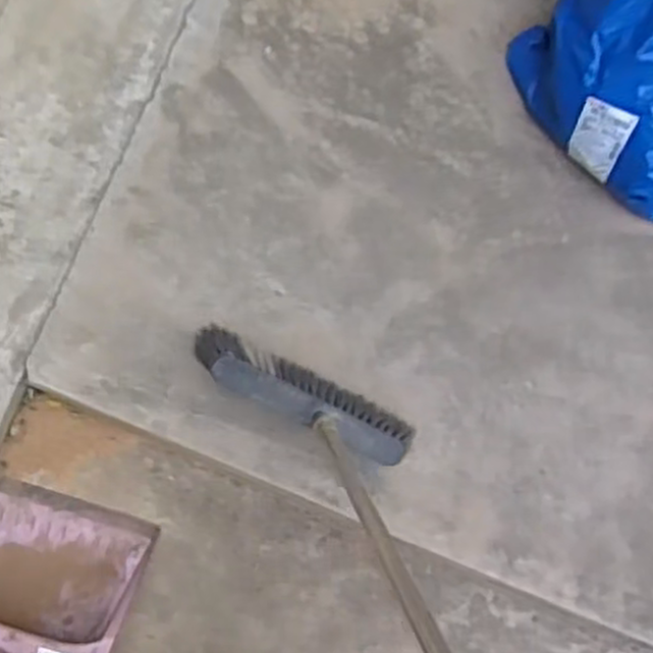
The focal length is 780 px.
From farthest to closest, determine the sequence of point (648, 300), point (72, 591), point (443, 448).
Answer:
point (648, 300)
point (443, 448)
point (72, 591)

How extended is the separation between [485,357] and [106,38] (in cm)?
75.4

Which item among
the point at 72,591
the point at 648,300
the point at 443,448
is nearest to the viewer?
the point at 72,591

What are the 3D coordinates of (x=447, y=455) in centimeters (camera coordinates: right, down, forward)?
(17.5, 19.8, 117.6)

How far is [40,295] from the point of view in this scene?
1.119 meters

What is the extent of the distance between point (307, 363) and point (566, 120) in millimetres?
527

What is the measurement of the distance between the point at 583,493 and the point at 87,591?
0.750m

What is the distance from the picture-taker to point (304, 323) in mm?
1141

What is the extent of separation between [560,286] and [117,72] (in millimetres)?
749

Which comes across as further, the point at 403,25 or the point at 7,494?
the point at 403,25

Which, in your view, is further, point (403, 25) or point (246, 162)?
point (403, 25)

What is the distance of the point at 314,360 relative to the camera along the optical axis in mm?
1138

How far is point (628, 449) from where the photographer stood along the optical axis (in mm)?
1230

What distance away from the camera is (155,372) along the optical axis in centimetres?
111.5

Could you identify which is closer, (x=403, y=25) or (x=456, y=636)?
(x=456, y=636)

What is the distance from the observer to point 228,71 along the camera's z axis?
1274 millimetres

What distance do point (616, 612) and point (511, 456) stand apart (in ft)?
0.899

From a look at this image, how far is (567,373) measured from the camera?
4.106 feet

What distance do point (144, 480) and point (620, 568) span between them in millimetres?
720

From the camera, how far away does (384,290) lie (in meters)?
1.223

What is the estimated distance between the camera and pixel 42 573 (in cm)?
106.1

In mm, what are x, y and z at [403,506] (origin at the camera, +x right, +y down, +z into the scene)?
(110, 269, 1146)

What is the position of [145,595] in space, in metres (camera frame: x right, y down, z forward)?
(-0.269, 0.399, 1.092)
